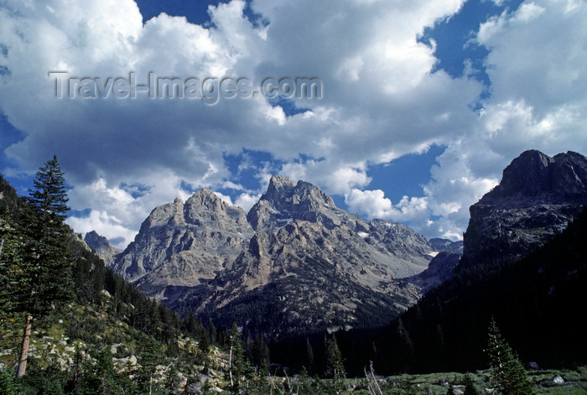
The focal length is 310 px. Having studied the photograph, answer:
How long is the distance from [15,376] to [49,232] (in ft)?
45.5

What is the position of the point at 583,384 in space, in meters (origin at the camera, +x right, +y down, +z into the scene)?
(44.10, 28.46, 46.56)

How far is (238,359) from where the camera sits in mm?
49344

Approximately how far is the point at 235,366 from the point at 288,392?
125 ft

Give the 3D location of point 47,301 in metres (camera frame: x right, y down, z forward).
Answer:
(-25.17, 10.63, 31.28)

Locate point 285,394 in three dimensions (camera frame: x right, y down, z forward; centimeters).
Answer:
(-188, 4650, 7219)

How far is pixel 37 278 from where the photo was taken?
31109mm

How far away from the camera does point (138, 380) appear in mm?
49656

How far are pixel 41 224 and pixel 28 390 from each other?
16183 mm

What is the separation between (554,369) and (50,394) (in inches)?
3897

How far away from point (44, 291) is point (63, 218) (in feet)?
28.2

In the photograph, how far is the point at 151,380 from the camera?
46719 mm

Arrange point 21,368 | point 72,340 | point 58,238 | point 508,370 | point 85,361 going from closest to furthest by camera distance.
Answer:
point 21,368 < point 58,238 < point 508,370 < point 85,361 < point 72,340

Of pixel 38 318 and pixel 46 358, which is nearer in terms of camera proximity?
pixel 38 318

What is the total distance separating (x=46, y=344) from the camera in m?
54.1

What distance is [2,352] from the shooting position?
41531 mm

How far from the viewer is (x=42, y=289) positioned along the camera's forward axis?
102 ft

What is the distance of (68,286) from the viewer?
33.3 m

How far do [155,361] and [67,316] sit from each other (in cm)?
3793

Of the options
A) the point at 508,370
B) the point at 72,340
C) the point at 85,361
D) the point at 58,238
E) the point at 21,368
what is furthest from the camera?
the point at 72,340

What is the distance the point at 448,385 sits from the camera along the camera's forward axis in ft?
220

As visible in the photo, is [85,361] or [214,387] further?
[214,387]

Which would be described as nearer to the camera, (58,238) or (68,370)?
(58,238)
